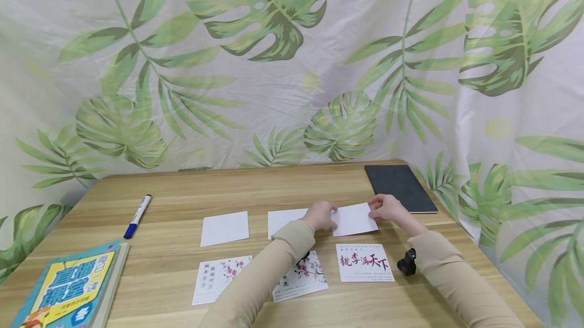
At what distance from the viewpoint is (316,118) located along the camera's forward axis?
666mm

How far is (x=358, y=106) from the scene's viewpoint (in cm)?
65.2

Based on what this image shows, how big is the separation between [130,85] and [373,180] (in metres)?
0.70

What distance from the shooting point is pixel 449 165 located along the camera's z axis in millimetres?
613

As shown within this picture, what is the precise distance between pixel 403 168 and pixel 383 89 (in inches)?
12.07

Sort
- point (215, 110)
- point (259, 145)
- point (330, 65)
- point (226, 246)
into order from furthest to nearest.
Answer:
point (259, 145)
point (215, 110)
point (330, 65)
point (226, 246)

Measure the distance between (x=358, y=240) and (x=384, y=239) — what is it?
63 mm

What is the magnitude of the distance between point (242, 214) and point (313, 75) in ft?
1.45

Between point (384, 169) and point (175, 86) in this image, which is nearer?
point (175, 86)

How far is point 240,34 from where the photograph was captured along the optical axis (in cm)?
50.2

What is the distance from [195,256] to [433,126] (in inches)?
28.52

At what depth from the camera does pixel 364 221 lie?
21.79 inches

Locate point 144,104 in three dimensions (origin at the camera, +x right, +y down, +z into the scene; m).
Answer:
(-0.401, -0.169, 0.561)

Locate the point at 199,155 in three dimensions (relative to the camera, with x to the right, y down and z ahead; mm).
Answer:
(-327, -30, 704)

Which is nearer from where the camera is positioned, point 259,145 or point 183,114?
point 183,114

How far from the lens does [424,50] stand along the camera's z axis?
0.56m

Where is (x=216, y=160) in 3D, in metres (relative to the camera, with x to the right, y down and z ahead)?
(-0.280, -0.013, 0.720)

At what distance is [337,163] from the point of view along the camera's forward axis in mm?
772

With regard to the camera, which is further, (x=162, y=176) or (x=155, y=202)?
(x=162, y=176)

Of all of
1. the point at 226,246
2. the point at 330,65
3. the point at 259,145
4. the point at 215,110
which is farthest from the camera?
the point at 259,145

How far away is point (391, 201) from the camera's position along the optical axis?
0.51m

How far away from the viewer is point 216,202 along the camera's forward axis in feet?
2.00

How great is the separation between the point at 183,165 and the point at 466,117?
2.613ft
